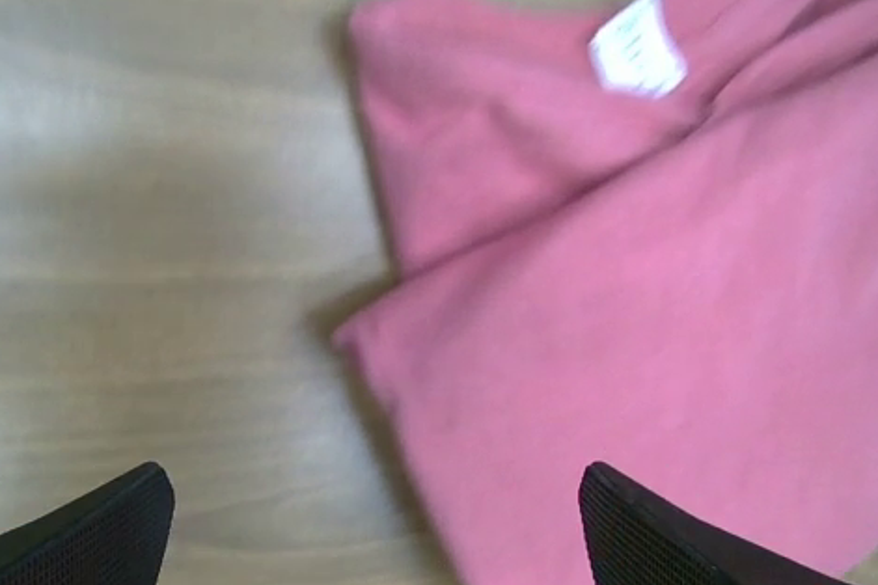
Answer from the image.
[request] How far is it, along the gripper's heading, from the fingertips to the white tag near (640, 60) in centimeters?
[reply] Around 15.9 cm forward.
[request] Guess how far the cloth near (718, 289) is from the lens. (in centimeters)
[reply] Depth: 24.7 cm.
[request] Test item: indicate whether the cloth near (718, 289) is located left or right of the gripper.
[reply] Right, I think.
